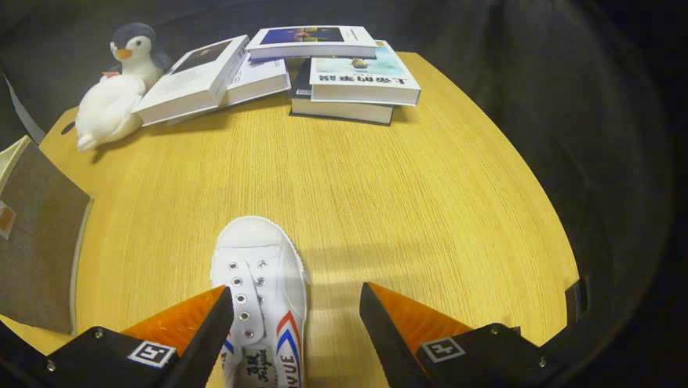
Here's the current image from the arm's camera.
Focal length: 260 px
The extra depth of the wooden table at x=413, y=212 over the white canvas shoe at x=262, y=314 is 13 cm.
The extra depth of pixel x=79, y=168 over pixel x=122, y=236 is 5 cm.
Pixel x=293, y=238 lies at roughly 28 cm from the camera.
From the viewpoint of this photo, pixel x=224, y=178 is 31 cm away.
